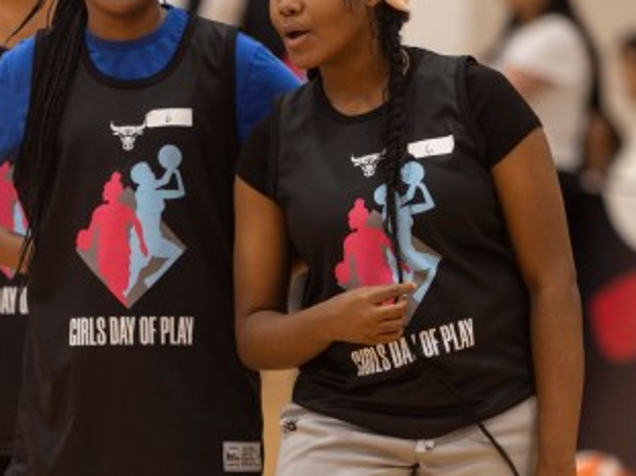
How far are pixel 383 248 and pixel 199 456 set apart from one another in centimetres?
50

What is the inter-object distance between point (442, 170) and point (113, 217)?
593 mm

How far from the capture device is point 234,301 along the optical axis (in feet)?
23.6

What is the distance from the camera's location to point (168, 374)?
23.2 ft

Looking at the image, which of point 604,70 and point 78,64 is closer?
point 78,64

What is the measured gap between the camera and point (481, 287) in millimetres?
6930

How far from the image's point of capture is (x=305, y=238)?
697 centimetres

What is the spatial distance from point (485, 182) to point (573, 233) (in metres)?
9.50

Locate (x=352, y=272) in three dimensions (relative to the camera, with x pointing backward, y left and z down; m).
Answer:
(-6.93, -0.06, 0.06)

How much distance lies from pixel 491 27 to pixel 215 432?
49.9 ft

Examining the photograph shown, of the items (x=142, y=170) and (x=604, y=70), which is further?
(x=604, y=70)

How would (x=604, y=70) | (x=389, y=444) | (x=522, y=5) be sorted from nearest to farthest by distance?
(x=389, y=444) → (x=522, y=5) → (x=604, y=70)

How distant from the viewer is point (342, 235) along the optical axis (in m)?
6.92

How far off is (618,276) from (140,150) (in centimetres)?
879

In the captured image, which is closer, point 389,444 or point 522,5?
point 389,444

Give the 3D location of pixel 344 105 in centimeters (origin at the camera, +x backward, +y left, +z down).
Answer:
(-709, -4, -22)

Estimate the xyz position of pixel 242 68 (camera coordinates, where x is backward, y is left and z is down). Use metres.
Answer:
(-7.32, 0.13, -0.29)

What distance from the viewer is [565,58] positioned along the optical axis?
16147mm

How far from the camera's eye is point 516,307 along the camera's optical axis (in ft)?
23.0

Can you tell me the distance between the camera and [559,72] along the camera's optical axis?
53.0 ft

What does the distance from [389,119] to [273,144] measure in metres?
0.23

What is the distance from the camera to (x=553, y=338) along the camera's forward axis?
22.7 feet

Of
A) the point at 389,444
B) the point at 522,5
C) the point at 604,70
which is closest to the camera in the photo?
the point at 389,444
